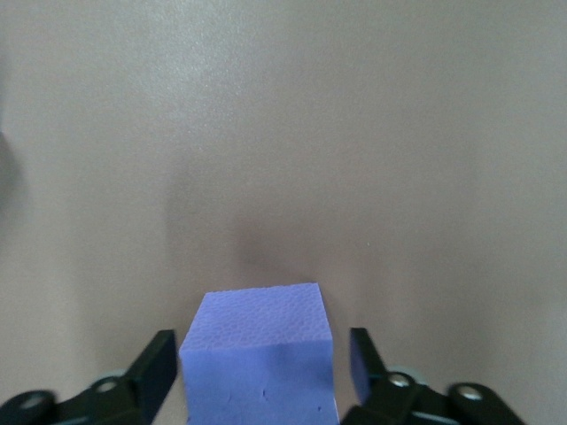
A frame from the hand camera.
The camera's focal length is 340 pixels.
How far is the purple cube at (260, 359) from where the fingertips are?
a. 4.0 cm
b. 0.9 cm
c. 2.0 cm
a.

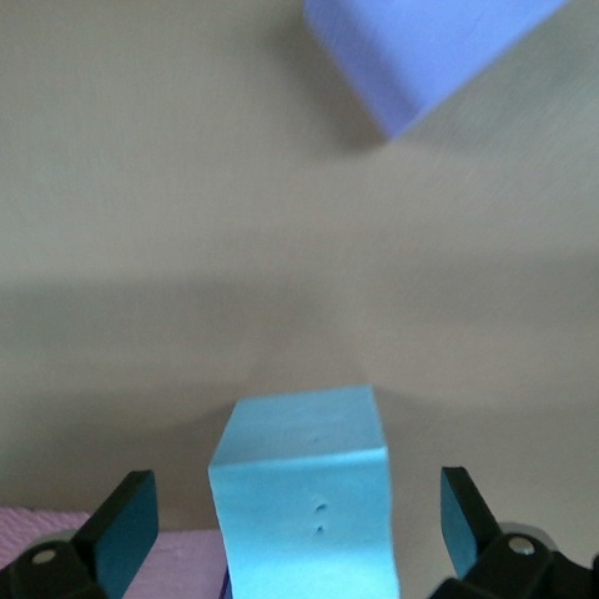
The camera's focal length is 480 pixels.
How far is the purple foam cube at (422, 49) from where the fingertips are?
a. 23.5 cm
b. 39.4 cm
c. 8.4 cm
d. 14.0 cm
d.

